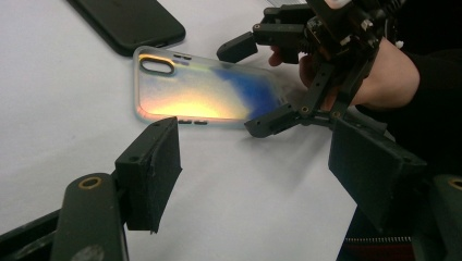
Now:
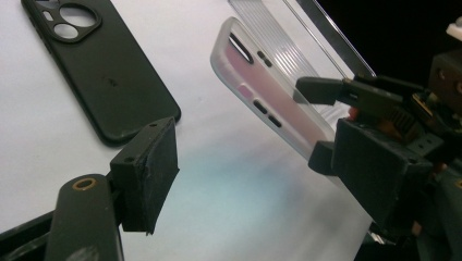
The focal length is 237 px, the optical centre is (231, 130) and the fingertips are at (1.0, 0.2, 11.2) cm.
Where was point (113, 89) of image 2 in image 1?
[118, 8]
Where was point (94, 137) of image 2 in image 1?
[107, 48]
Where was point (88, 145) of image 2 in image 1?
[105, 54]
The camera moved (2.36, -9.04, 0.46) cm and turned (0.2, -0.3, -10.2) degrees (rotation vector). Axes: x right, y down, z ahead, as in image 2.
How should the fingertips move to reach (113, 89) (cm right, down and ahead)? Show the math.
In image 1: (118, 8)
Lens distortion: small
Corrected for the turn = (118, 8) rotated by (-0.2, 0.3, 10.2) degrees = (143, -9)
Parallax in y = -9 − 89 = -98 px
Pixels from centre = -9 − 130 = -139 px
Depth = (focal length × move down − pixels from centre × move ahead) ÷ parallax = (237 × (-9.04) − (-139) × 0.46) ÷ (-98) = (-2142.48 − (-63.94)) ÷ (-98) = -2078.54 ÷ (-98) = 21.2 cm
Right of the camera = (x − centre x) × depth ÷ focal length = (113 − 231) × 21.2 ÷ 237 = -10.6 cm
Down from the camera = (y − centre y) × depth ÷ focal length = (89 − 130) × 21.2 ÷ 237 = -3.7 cm
From the fingertips = (right, down, depth) − fingertips = (-10.6, -3.7, 21.2) − (1.0, 0.2, 11.2) = (-11.6, -3.9, 10.0) cm
Between the fingers? no
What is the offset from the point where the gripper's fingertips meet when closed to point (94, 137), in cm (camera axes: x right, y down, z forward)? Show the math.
In image 1: (107, 48)
Lens distortion: small
Corrected for the turn = (107, 48) rotated by (-0.2, 0.3, 10.2) degrees = (125, 29)
Parallax in y = 29 − 137 = -108 px
Pixels from centre = 29 − 130 = -101 px
Depth = (focal length × move down − pixels from centre × move ahead) ÷ parallax = (237 × (-9.04) − (-101) × 0.46) ÷ (-108) = (-2142.48 − (-46.46)) ÷ (-108) = -2096.02 ÷ (-108) = 19.4 cm
Right of the camera = (x − centre x) × depth ÷ focal length = (94 − 231) × 19.4 ÷ 237 = -11.2 cm
Down from the camera = (y − centre y) × depth ÷ focal length = (137 − 130) × 19.4 ÷ 237 = 0.6 cm
From the fingertips = (right, down, depth) − fingertips = (-11.2, 0.6, 19.4) − (1.0, 0.2, 11.2) = (-12.2, 0.4, 8.2) cm
Between the fingers? no
